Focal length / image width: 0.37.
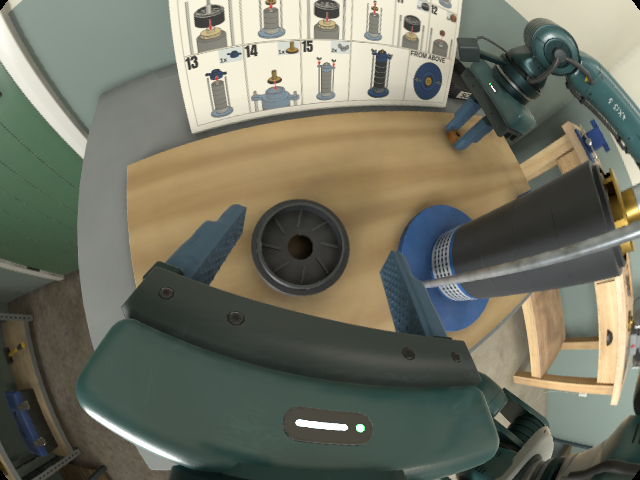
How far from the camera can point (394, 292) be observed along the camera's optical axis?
0.431 ft

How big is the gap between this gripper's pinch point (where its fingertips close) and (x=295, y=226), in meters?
0.049

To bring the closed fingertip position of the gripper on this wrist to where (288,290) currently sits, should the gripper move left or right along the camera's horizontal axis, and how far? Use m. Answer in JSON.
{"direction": "left", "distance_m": 0.022}

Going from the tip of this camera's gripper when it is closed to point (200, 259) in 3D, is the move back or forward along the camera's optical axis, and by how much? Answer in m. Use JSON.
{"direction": "back", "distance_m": 0.064}

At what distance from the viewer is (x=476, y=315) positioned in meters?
0.231

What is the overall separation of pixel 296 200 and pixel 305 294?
77mm

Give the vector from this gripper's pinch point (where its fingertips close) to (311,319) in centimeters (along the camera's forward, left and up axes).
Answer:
(-8.8, 0.1, -2.1)

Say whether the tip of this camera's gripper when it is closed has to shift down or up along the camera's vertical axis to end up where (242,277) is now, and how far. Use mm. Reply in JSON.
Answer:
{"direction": "down", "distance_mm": 33}

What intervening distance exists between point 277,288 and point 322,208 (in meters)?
0.074

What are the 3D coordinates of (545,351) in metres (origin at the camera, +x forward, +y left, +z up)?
(0.941, -1.505, -0.744)

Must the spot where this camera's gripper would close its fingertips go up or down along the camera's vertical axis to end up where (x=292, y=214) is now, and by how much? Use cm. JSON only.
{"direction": "up", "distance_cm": 2.3}

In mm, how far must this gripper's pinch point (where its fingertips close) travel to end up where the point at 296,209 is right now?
56

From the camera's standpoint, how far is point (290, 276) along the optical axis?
185 millimetres

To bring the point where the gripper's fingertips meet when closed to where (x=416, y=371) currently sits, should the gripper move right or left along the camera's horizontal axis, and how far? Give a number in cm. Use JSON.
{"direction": "right", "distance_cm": 2.9}

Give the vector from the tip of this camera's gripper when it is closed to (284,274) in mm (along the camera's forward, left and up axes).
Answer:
(32, 26, -26)

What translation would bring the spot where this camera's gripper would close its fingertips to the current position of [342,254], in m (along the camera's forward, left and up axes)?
(0.034, -0.020, -0.010)

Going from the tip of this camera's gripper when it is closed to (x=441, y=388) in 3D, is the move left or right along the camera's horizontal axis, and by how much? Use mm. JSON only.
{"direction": "right", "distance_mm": 37}

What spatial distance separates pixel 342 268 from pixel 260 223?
0.075 meters

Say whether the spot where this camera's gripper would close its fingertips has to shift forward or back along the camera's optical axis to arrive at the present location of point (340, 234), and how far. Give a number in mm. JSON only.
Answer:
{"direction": "forward", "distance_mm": 38}

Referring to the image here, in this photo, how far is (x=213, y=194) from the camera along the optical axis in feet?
0.719
